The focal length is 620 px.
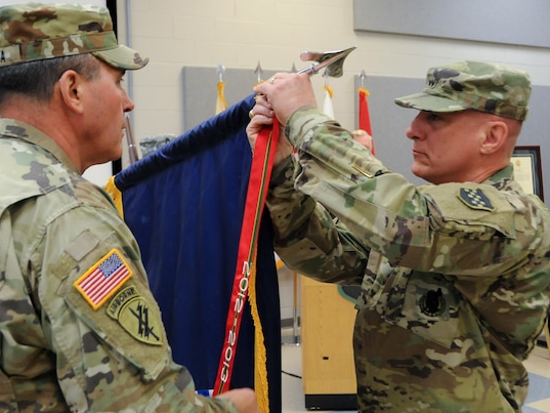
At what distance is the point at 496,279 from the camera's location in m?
1.25

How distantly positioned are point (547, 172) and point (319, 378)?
4440 millimetres

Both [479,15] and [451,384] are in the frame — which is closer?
[451,384]

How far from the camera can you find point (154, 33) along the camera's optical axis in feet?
16.0

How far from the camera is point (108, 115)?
1.04 meters

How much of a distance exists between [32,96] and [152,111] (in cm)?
400

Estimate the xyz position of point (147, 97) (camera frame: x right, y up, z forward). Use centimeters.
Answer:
(-101, 86, 488)

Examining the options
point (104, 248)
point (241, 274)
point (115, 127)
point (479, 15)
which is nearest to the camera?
point (104, 248)

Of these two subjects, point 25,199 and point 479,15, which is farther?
point 479,15

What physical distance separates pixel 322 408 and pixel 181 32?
10.1 feet

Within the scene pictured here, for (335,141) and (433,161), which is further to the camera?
(433,161)

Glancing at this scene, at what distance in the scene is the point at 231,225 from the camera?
1372mm

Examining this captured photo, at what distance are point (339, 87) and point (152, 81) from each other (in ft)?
5.61

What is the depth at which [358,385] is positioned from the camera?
1473 millimetres

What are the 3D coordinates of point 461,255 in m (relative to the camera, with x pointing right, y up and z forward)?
(0.34, -0.09, 1.13)

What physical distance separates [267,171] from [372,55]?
480cm

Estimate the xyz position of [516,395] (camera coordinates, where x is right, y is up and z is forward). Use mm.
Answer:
(517, -404, 1340)

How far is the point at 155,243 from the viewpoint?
1522mm

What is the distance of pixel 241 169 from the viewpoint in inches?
53.2

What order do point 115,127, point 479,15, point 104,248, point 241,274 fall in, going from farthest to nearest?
point 479,15 → point 241,274 → point 115,127 → point 104,248

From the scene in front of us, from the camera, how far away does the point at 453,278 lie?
4.23 feet

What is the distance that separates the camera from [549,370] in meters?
4.44

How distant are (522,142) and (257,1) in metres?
3.32
